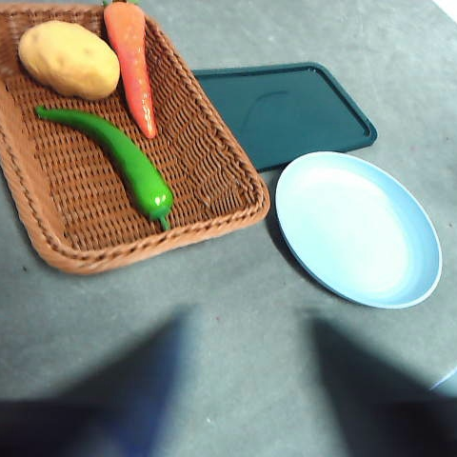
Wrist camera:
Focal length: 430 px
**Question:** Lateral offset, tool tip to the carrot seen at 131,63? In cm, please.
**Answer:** left by 11.7 centimetres

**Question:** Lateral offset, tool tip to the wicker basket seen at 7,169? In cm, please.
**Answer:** left by 17.7 centimetres

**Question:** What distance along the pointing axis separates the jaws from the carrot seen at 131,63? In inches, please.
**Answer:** 13.9 inches

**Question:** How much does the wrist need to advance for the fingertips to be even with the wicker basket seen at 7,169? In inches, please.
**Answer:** 7.9 inches

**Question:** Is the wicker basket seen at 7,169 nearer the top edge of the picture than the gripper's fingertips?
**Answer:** yes

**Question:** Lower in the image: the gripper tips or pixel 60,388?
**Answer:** pixel 60,388

